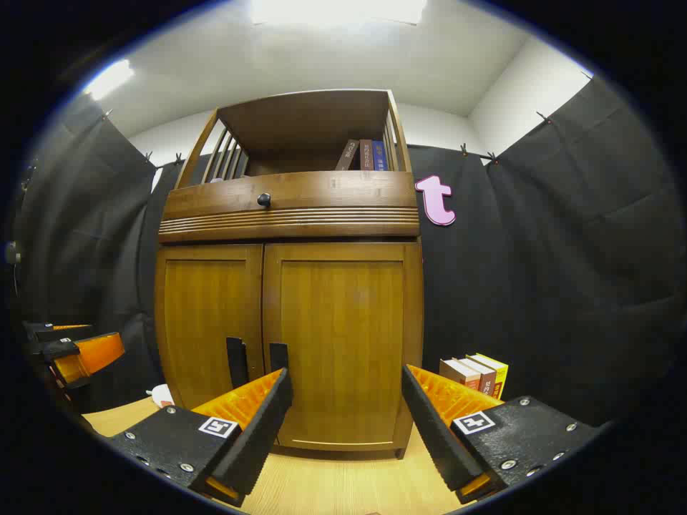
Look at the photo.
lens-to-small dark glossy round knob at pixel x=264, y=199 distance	41 cm
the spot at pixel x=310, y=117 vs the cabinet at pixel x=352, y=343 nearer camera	The cabinet at pixel x=352, y=343
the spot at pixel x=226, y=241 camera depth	42 cm
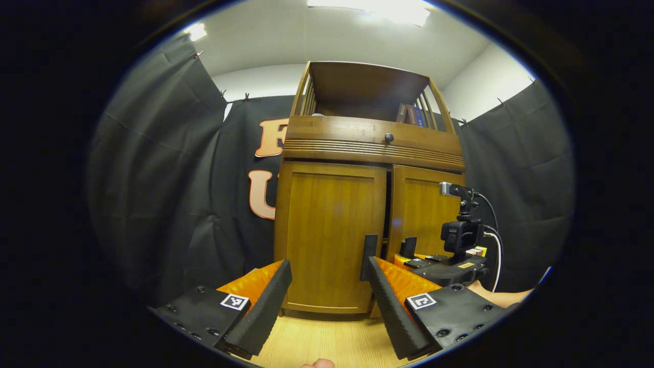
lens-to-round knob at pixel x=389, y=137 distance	40 cm
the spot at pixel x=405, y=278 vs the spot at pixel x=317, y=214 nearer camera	The spot at pixel x=405, y=278
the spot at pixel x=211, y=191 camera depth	86 cm
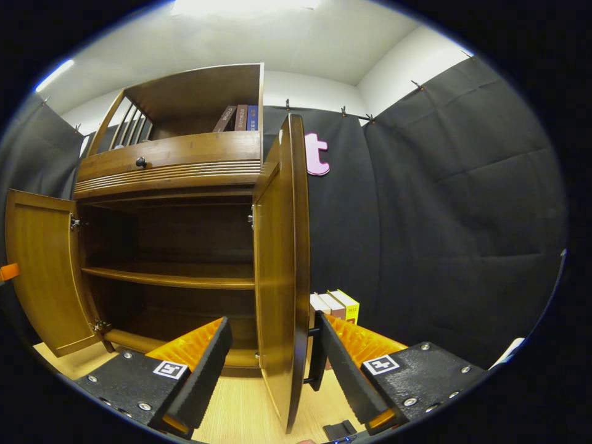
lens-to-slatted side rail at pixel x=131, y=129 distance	58 cm
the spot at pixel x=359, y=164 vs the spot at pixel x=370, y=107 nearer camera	The spot at pixel x=359, y=164
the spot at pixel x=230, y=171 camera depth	40 cm
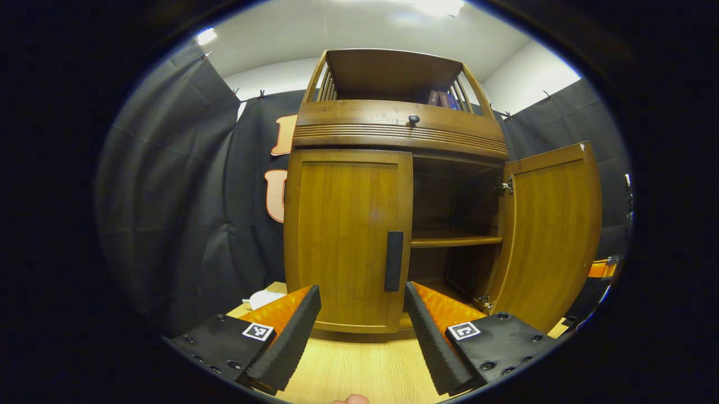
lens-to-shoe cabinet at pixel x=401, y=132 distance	38 cm
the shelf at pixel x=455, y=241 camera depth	38 cm
